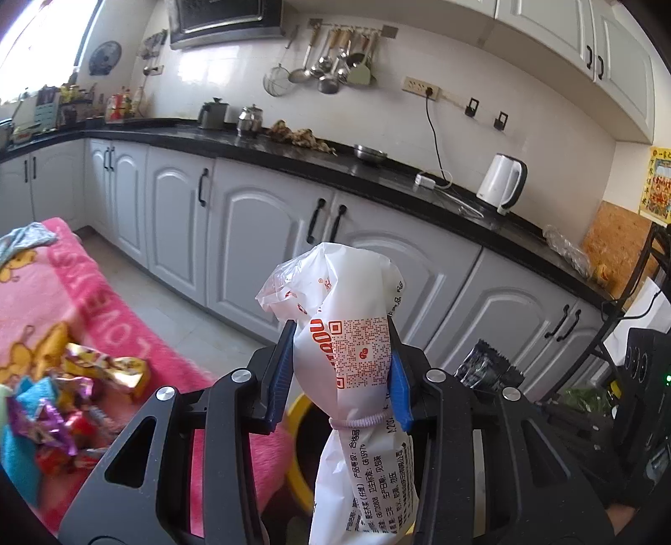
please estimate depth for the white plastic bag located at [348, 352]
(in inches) 4
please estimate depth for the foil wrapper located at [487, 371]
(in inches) 6
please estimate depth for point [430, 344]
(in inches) 28
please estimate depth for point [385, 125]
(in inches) 39
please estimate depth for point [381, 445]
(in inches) 3
